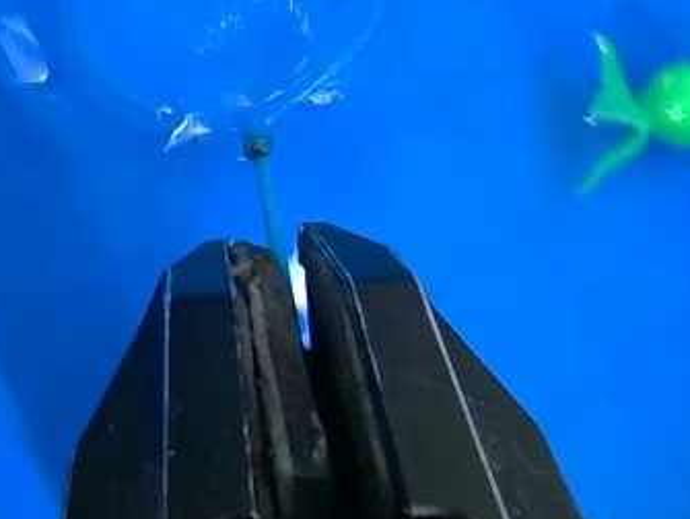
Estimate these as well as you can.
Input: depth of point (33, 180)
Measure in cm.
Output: Its depth is about 15.0 centimeters.
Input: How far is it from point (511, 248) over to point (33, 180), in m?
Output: About 0.098 meters, straight-line.
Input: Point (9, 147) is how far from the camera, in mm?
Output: That's 151 millimeters.
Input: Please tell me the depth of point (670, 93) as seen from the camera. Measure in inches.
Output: I'd say 7.0 inches.
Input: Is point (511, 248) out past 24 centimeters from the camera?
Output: no
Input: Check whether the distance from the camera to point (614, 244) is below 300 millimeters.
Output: yes
